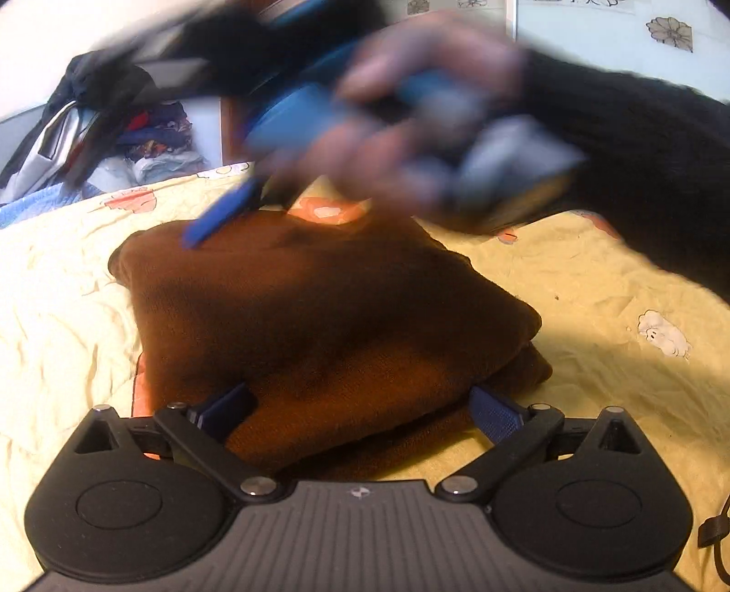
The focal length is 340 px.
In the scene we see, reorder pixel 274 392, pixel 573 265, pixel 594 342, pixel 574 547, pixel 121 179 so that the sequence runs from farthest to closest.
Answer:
pixel 121 179, pixel 573 265, pixel 594 342, pixel 274 392, pixel 574 547

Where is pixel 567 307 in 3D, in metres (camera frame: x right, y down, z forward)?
(0.172, 0.009, 0.254)

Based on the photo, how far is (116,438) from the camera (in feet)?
0.217

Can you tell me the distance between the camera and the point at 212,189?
48.0 centimetres

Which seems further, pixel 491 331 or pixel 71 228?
pixel 71 228

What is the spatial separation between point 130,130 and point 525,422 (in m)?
2.042

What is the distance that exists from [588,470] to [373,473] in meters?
0.095

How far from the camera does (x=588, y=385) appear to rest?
17.8 centimetres

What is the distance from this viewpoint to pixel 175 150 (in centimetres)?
163.6

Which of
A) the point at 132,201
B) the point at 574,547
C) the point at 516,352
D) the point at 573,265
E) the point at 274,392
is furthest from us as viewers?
the point at 132,201

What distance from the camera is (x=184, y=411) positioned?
0.293 ft

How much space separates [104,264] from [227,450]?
0.310 meters

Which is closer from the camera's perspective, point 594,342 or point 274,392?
point 274,392

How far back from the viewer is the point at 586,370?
0.626 feet

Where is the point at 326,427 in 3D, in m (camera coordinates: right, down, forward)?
(-0.014, 0.049, 0.120)

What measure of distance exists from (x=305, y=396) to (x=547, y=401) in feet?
0.441

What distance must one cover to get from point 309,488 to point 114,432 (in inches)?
2.26

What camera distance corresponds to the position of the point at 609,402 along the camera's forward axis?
165 mm

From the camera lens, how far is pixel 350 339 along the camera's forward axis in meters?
0.149

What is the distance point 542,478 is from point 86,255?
0.418 meters

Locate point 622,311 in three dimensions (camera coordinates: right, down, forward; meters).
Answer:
(0.239, 0.013, 0.252)

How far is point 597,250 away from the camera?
1.204 feet

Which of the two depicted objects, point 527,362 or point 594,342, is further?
point 594,342
